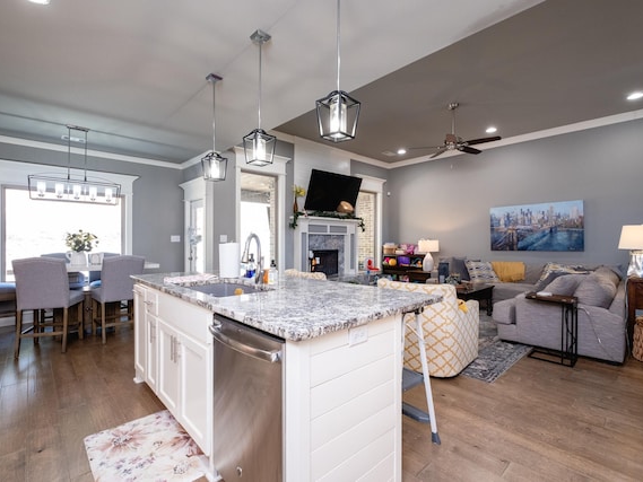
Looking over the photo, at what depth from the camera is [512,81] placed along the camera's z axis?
3879 millimetres

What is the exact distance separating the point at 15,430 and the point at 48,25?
266 cm

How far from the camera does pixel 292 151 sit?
6067mm

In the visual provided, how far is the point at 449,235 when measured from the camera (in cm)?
694

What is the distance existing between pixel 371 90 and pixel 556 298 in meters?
3.08

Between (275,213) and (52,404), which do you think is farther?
(275,213)

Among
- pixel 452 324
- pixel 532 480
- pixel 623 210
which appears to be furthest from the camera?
pixel 623 210

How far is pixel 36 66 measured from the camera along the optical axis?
103 inches

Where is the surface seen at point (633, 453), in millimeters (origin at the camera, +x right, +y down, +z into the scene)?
(1755, 1199, 1862)

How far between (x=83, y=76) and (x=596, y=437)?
4.69 meters

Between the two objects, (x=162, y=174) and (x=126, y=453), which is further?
(x=162, y=174)

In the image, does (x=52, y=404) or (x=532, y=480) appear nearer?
(x=532, y=480)

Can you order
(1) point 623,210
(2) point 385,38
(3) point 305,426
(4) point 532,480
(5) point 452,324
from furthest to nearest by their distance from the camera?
(1) point 623,210, (5) point 452,324, (2) point 385,38, (4) point 532,480, (3) point 305,426

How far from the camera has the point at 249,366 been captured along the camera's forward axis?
4.24ft

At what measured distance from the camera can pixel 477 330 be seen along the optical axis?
330 centimetres

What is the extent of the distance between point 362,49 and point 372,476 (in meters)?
2.59

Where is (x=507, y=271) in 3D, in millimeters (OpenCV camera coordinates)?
(3315, 546, 5836)

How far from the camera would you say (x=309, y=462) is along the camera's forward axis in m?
1.14

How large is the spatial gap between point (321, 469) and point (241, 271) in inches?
66.9

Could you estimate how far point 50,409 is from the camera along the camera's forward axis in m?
2.25

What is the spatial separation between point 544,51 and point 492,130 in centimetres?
245

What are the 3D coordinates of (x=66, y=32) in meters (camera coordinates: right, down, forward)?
(-1.79, -1.46, 2.21)

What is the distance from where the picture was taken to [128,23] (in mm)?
2130
